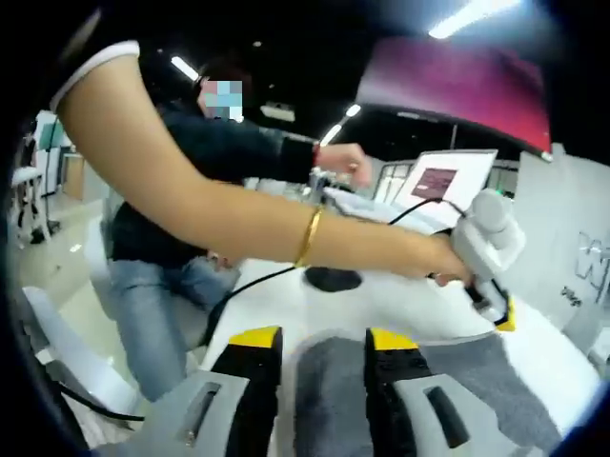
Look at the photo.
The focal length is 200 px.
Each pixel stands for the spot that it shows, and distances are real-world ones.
Between the spot at [385, 287] and the spot at [381, 296], the distance is 6.5 cm.
The depth gap between the spot at [400, 363] and the farther spot at [476, 326] is 31.7 cm.
In this image, the depth of the spot at [385, 287] is roughly 49.6 cm.
